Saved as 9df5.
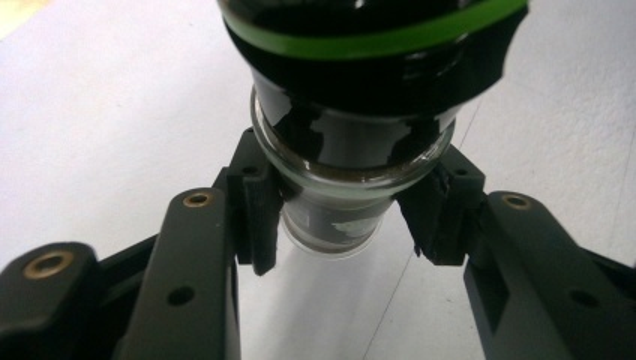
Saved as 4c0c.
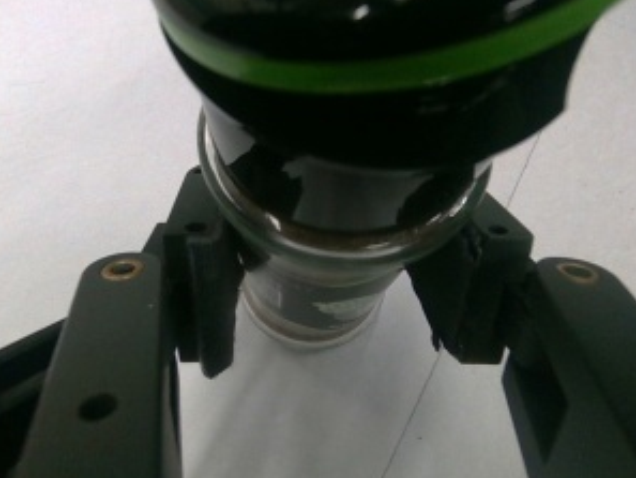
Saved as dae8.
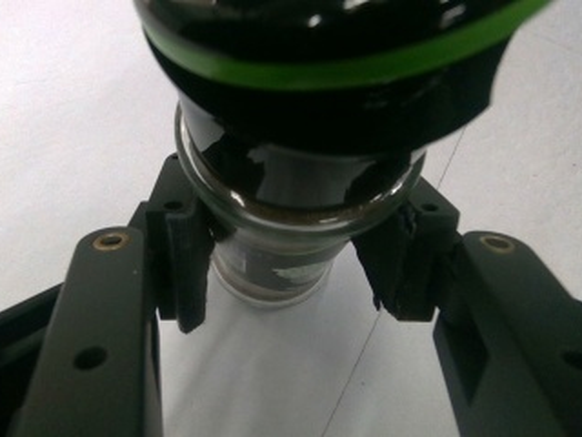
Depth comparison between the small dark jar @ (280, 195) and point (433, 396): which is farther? point (433, 396)
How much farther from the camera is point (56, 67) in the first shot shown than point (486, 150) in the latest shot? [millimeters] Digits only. 45
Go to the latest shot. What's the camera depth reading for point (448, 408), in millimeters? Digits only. 128
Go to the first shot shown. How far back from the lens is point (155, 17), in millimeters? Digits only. 229
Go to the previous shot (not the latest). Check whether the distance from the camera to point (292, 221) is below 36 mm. No
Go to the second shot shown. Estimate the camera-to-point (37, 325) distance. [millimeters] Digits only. 128
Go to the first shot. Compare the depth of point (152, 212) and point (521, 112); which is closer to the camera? point (152, 212)
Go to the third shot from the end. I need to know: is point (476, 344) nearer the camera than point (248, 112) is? Yes
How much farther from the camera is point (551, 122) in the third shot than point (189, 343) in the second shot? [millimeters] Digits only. 103
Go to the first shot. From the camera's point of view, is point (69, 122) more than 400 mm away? No
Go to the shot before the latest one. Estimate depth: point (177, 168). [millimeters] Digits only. 150
